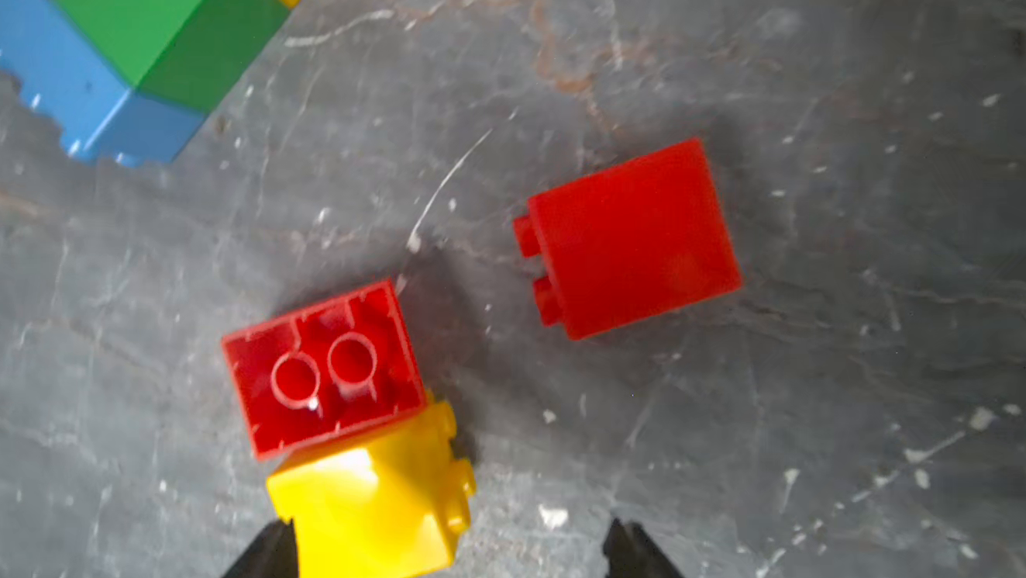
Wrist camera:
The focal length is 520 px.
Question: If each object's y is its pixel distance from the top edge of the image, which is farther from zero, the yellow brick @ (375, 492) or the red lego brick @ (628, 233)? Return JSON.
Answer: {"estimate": "the yellow brick"}

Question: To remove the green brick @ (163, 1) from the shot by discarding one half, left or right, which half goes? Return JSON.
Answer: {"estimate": "left"}

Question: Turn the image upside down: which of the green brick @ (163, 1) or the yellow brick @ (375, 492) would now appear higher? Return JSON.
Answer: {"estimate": "the yellow brick"}

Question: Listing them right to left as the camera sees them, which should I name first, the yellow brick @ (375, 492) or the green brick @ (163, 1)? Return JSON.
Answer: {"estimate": "the yellow brick"}

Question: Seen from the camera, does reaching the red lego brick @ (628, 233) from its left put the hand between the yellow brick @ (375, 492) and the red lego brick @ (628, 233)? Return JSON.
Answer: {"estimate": "yes"}

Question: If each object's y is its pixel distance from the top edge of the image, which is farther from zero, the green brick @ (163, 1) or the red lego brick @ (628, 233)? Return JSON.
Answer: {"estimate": "the red lego brick"}

